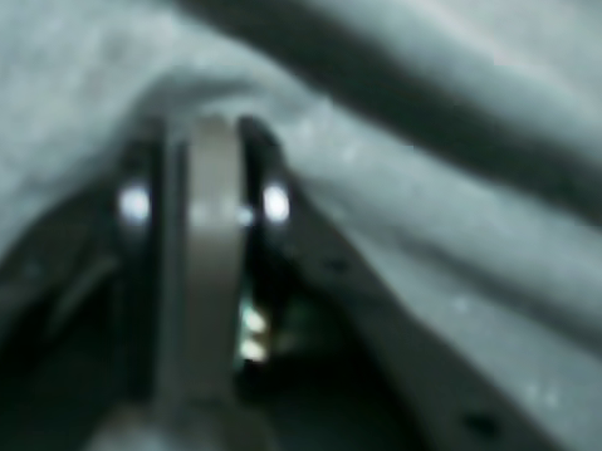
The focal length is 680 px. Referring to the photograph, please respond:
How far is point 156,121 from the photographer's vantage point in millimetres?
122

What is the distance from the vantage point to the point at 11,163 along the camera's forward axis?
123 mm

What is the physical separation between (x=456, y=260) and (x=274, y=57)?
0.161ft

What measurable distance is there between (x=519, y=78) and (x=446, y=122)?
0.045 feet

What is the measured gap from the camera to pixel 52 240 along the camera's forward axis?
3.42 inches

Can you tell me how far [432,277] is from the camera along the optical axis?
0.131 metres

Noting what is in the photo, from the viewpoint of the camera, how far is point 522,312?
0.429 feet

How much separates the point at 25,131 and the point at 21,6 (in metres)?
0.025

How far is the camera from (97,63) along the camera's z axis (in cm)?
12.6

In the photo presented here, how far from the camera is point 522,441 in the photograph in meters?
0.066

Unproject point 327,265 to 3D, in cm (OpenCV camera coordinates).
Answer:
(0.3, 0.5, 8.8)

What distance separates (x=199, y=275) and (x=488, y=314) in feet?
0.194

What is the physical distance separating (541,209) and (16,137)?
97mm

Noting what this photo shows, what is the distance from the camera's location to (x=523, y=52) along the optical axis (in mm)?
128

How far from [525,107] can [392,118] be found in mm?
22

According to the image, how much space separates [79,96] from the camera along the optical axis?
0.407 ft

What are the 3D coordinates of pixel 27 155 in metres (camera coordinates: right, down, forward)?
(-0.052, -0.013, 0.123)

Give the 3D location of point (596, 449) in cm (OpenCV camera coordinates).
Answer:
(5.0, 3.9, 13.0)
